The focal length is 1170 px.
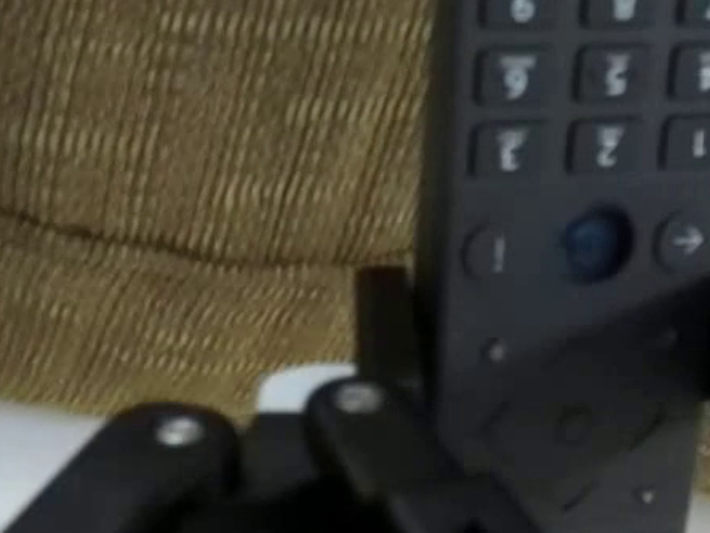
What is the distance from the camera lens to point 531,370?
160 millimetres

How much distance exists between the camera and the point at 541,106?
0.484 ft

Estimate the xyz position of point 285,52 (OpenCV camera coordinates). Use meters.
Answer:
(-0.018, -0.055, 0.301)

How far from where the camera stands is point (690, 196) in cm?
15.5

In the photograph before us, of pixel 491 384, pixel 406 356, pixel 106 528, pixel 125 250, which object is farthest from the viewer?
pixel 125 250

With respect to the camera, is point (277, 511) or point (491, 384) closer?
point (277, 511)

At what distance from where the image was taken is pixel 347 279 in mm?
335

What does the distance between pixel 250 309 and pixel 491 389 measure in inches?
7.26

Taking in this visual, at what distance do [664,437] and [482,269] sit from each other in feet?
0.13

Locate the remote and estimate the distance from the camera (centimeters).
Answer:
[616,34], 14.6 centimeters

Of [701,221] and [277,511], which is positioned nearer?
[277,511]

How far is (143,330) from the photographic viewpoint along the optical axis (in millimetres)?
338

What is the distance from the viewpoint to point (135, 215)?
12.38 inches

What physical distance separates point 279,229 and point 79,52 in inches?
2.86

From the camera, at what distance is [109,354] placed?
34.4 centimetres

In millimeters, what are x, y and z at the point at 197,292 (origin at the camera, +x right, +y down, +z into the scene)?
(-44, 7, 330)

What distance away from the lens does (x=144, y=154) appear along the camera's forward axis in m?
0.31
